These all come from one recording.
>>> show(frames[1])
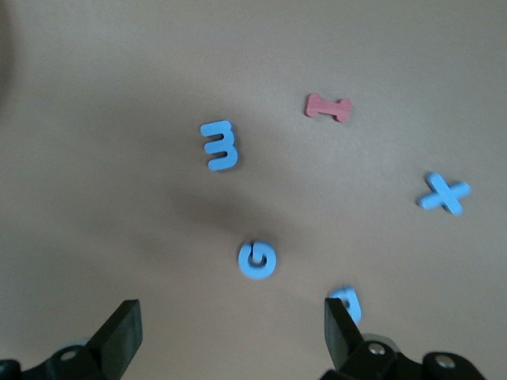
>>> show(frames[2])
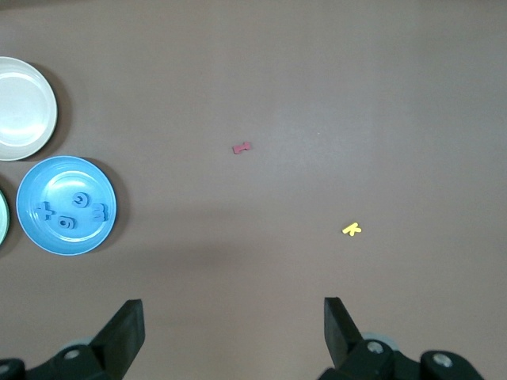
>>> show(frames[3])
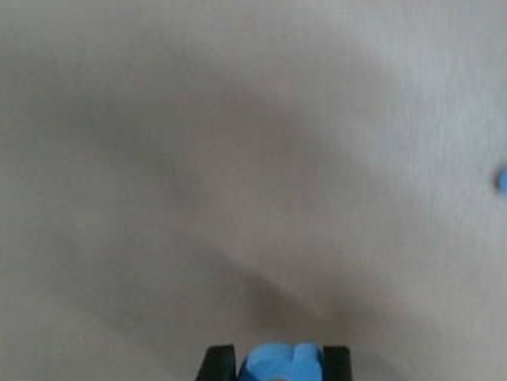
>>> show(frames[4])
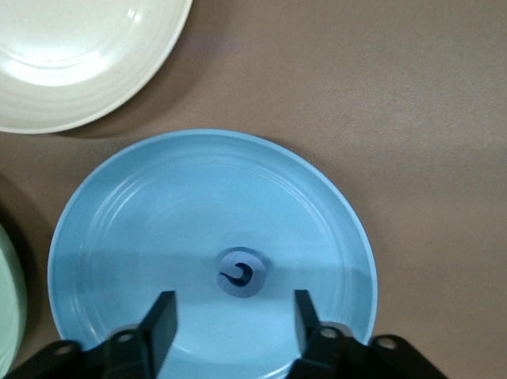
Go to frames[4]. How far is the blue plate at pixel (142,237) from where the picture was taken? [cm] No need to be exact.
approximately 19cm
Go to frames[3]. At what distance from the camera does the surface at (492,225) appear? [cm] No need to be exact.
approximately 16cm
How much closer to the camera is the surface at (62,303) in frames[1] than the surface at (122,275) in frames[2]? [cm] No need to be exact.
34cm
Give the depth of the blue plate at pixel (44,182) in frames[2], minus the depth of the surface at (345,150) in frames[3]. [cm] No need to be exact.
45cm
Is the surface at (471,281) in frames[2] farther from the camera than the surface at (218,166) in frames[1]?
yep
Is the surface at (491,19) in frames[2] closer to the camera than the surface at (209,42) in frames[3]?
nope
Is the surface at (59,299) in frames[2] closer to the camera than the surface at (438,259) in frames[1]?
nope
